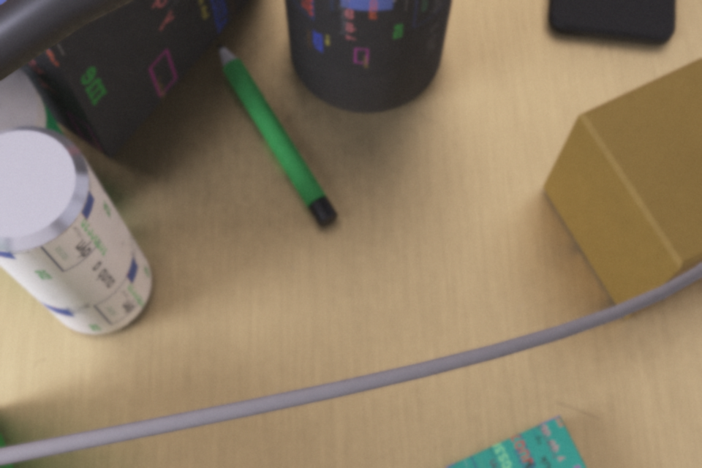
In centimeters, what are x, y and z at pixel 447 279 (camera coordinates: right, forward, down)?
(5.1, 48.8, 2.4)

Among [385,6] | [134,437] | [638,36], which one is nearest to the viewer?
[134,437]

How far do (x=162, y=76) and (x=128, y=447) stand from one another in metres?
0.20

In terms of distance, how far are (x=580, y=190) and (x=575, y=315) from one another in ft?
0.22

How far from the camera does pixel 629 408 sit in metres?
0.47

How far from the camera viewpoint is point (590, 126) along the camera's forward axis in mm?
424

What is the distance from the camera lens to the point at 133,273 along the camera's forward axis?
0.45 m

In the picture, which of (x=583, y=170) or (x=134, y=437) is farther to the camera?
(x=583, y=170)

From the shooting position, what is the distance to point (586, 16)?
0.54 m

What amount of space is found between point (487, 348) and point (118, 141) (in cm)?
30.8

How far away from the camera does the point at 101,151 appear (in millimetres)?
508

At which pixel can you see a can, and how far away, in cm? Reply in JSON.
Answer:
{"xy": [66, 234], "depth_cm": 36.1}

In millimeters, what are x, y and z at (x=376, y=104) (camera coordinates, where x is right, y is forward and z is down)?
(14, 514, -71)

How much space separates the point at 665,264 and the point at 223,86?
10.18 inches

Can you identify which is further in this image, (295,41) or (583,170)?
(295,41)

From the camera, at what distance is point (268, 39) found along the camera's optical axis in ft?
1.77

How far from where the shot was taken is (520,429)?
46.1 centimetres

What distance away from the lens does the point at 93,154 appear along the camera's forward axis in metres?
0.51
